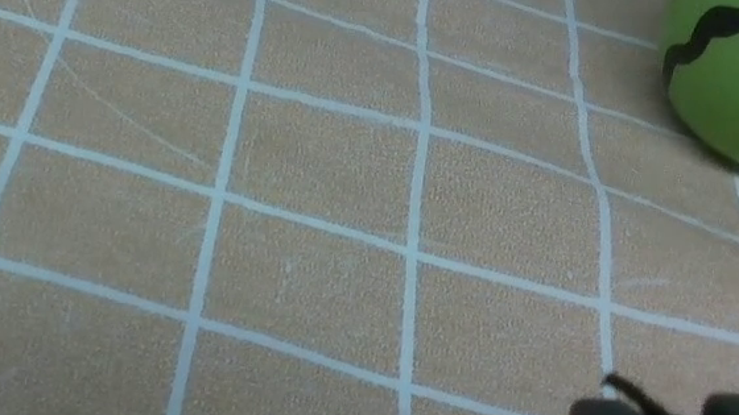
the spot at (640, 244) observed depth	31.4 cm
closer: the spot at (235, 210) or the spot at (609, 38)	the spot at (235, 210)
measured depth of the spot at (347, 19)	33.5 cm
Euclidean distance the spot at (235, 210) to the spot at (347, 19)	8.8 cm
the spot at (682, 355) camera distance	29.2 cm
the spot at (250, 107) observed depth	29.5 cm
